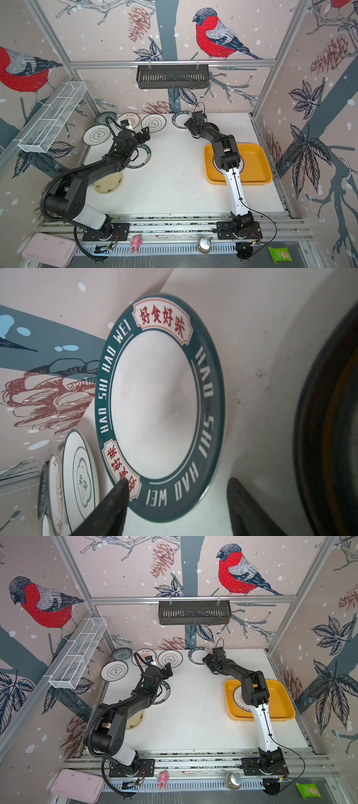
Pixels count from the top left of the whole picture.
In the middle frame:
Which one is less far from the gripper tips: the black plate at 347,407 or the lettered-rim plate at 158,407?
A) the lettered-rim plate
B) the black plate
Answer:
A
